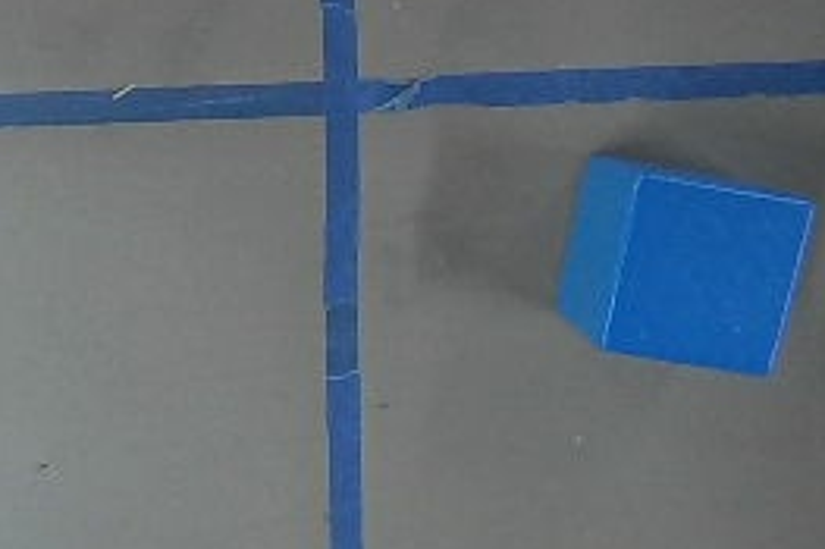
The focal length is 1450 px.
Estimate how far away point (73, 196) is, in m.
0.432
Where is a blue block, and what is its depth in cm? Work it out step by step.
Location: (679, 261)
Opposite edges: (568, 244), (795, 293)
Apparent size = √((795 - 568)² + (293 - 244)²) = 232 px
Real size ≈ 6.5 cm
Depth = focal length × real size / apparent size = 1450 × 6.5 / 232 = 40.6 cm
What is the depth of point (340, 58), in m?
0.425
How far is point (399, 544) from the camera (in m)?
0.454
